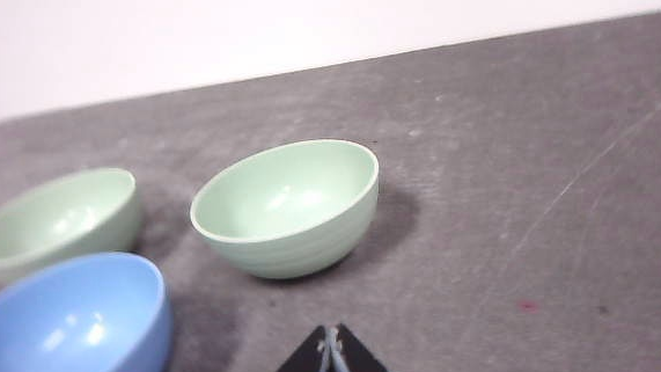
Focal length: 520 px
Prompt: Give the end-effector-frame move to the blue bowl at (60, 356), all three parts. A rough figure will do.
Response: Left by 18 centimeters, down by 12 centimeters, forward by 18 centimeters.

